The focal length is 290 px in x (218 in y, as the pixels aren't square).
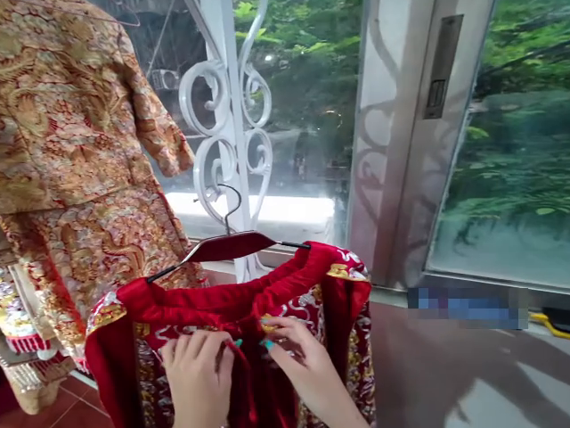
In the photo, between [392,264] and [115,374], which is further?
[392,264]

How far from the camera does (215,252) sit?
0.357 metres

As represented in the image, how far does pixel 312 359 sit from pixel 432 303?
0.485 m

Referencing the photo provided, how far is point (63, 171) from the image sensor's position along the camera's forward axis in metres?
0.384

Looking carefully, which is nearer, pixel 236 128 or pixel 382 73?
pixel 236 128

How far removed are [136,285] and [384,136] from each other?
55.1 cm

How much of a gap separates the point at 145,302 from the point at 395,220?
0.557 m

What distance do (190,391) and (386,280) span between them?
0.612 meters

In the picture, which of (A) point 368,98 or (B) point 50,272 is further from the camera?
(A) point 368,98

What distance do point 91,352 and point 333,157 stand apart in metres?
0.633

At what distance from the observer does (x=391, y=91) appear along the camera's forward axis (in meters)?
0.556

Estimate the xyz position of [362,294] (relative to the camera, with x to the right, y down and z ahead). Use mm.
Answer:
(105, 155, 477)

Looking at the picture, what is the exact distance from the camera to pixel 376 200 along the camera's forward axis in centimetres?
68.0

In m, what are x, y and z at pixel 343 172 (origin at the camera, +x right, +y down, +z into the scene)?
(0.120, -0.120, 0.684)

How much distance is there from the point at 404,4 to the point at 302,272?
1.762 ft

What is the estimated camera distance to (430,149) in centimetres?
60.9

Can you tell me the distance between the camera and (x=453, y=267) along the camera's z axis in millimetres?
752

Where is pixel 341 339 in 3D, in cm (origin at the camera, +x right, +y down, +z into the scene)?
(8.4, 27.3, 52.7)

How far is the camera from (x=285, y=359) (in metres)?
0.337

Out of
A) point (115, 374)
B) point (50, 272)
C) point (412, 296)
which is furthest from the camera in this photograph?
point (412, 296)

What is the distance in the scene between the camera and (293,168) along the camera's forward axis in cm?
68.4

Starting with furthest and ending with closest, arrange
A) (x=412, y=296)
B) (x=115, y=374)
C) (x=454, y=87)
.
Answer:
(x=412, y=296)
(x=454, y=87)
(x=115, y=374)

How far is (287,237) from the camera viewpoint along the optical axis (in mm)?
757
